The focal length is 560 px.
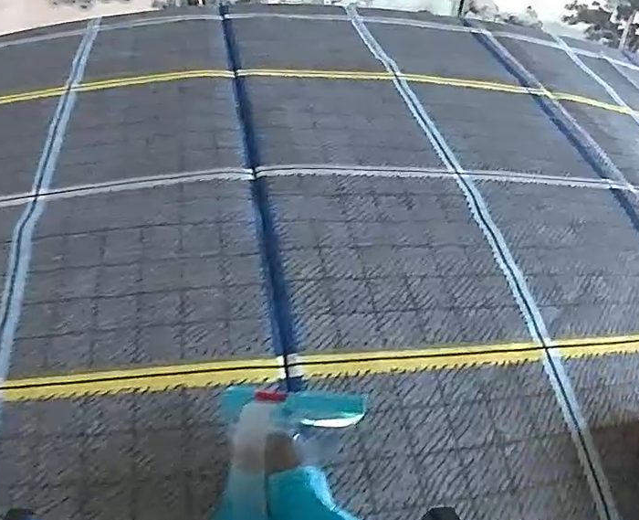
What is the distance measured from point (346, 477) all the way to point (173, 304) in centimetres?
8.8

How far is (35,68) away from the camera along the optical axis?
336mm

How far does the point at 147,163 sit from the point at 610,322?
22.3 cm

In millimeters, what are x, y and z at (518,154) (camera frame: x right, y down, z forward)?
(115, -63, 307)

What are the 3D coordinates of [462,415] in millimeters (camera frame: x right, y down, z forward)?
(49, 50, 180)

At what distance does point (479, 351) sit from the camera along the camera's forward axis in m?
0.201

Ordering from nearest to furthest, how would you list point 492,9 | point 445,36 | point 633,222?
point 633,222, point 445,36, point 492,9

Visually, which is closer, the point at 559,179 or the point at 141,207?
the point at 141,207

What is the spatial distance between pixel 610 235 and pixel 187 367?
0.726 feet

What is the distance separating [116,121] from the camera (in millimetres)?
287

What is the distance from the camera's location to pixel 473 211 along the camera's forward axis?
0.854ft

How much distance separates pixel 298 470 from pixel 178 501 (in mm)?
42

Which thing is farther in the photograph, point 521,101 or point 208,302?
point 521,101

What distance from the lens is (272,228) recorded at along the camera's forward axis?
0.233 metres

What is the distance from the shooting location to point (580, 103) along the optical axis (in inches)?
15.01

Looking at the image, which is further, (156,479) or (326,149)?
(326,149)

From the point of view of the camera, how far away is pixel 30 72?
33.1 centimetres

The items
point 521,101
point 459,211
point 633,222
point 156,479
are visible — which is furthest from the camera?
point 521,101

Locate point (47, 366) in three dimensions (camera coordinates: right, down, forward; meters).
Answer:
(-0.092, 0.034, 0.173)

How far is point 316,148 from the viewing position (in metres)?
0.281

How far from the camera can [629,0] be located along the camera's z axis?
98.8 cm

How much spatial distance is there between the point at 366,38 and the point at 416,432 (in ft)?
1.050

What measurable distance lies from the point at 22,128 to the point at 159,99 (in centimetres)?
8.0
